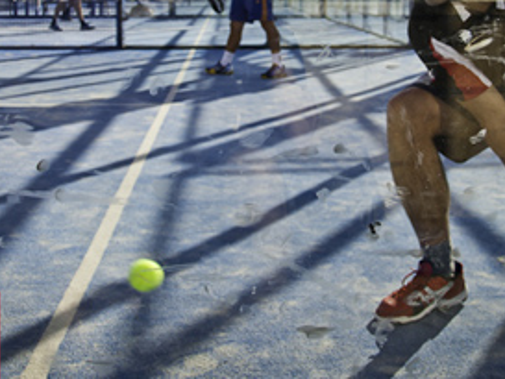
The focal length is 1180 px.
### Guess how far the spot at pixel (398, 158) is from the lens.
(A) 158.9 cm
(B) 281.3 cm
(B) 281.3 cm

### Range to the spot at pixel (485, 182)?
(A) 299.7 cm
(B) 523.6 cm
(A) 299.7 cm

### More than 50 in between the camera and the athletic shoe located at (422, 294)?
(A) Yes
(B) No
(A) Yes

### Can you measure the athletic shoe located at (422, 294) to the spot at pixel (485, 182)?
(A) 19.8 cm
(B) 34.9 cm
(B) 34.9 cm

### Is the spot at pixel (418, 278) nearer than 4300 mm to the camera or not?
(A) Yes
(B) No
(A) Yes

